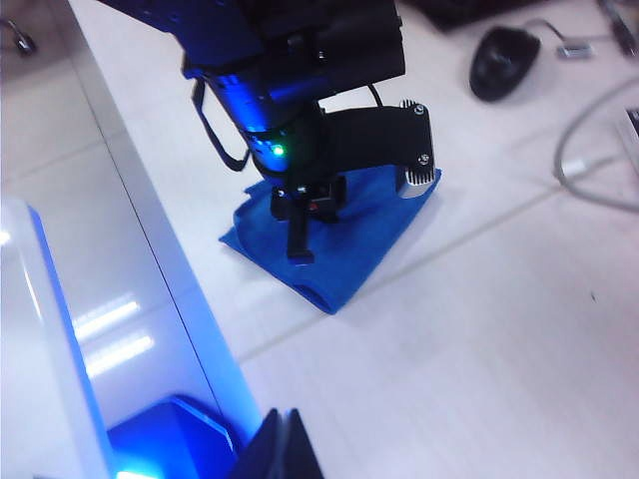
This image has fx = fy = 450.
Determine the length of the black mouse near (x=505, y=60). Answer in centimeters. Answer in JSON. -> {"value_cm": 9.4}
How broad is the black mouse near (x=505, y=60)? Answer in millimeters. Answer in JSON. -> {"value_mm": 60}
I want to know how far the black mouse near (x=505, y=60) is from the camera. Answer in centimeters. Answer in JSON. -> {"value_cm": 47.1}
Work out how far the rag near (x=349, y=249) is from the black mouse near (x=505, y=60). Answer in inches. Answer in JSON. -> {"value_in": 10.3}
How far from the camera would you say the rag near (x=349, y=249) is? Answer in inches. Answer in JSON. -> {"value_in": 15.9}
